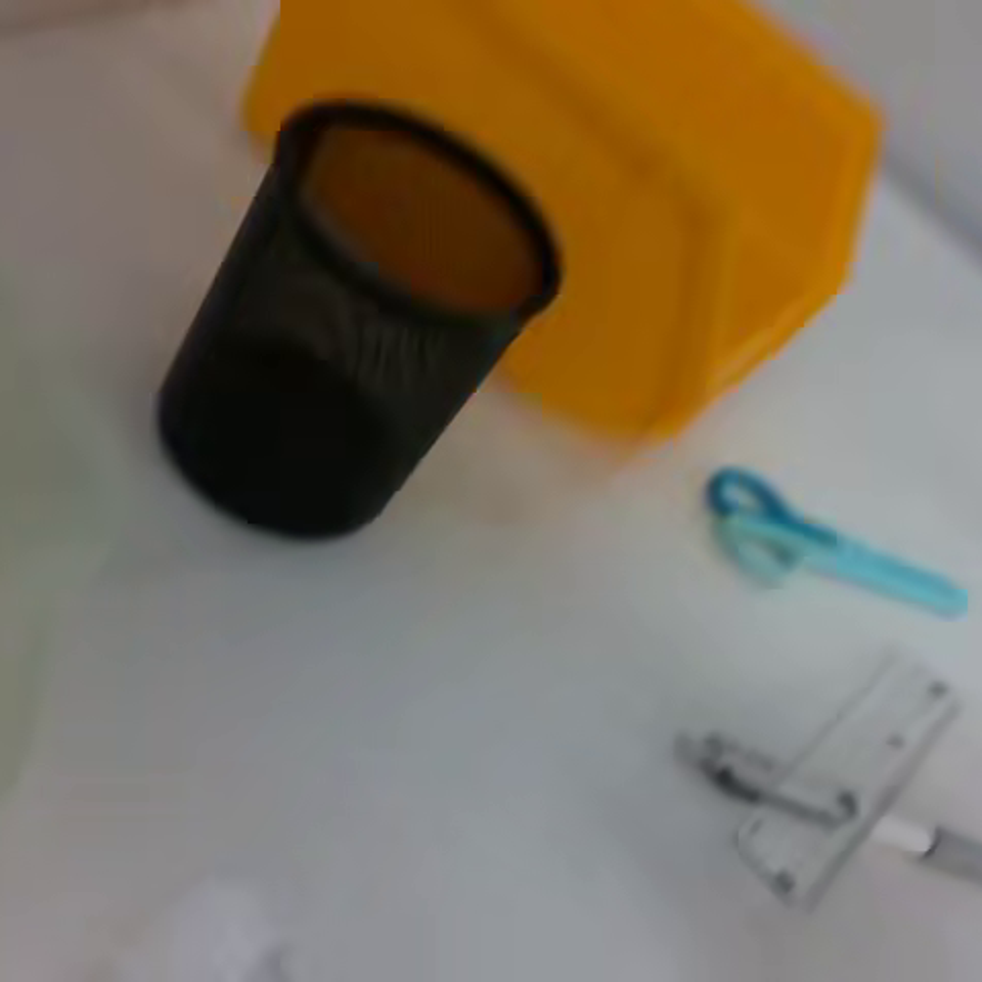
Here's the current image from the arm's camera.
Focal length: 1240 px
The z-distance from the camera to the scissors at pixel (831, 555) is 47.7 cm.
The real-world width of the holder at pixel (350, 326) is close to 7.8 cm.
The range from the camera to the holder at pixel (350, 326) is 31.4 cm.
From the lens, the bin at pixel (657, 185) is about 38.4 cm away.
